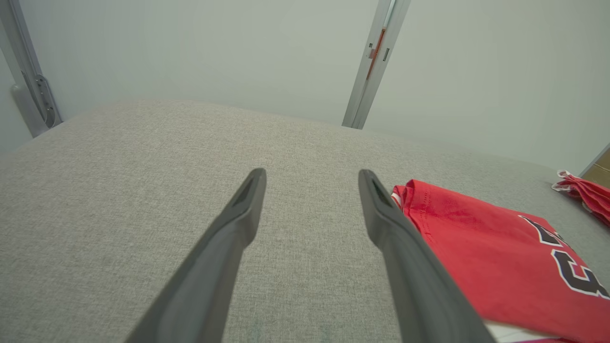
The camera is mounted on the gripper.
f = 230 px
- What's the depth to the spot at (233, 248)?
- about 2.8 inches
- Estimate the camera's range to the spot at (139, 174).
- about 9.7 inches
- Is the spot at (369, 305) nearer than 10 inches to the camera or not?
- yes
